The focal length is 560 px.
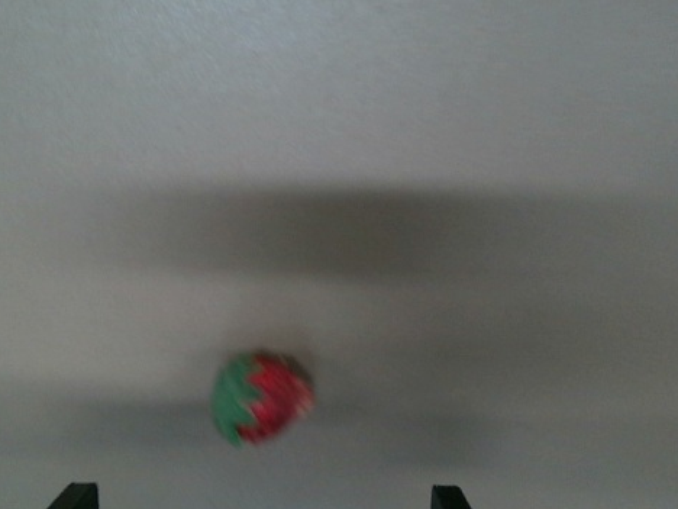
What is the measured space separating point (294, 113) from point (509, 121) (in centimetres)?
7.0

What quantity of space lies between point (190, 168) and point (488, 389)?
0.446ft

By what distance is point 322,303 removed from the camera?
202 millimetres

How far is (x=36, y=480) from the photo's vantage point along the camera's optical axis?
0.214 meters

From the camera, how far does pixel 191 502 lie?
220 millimetres

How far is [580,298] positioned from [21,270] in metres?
0.200

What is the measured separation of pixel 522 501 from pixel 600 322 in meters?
0.081

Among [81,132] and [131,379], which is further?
[131,379]

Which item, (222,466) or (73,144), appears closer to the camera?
(73,144)

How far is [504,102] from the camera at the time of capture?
18.8 cm

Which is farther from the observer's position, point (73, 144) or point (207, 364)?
point (207, 364)

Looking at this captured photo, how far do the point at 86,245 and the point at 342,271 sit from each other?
0.090m

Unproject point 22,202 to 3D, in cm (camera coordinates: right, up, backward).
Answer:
(-10.8, 1.8, -18.5)

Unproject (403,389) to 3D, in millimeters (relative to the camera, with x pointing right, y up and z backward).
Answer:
(24, -51, -213)

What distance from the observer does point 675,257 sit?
0.205 metres

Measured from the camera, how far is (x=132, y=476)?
0.708ft

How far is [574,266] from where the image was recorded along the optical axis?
0.669 feet

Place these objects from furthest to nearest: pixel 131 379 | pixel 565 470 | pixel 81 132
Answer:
pixel 565 470 → pixel 131 379 → pixel 81 132

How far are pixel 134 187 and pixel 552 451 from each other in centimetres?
18.7

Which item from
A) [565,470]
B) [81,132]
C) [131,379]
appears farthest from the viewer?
[565,470]

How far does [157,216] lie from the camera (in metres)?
0.190

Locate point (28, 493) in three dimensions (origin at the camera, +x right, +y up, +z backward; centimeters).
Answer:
(-12.7, -9.7, -21.5)

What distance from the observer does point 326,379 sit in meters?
0.209
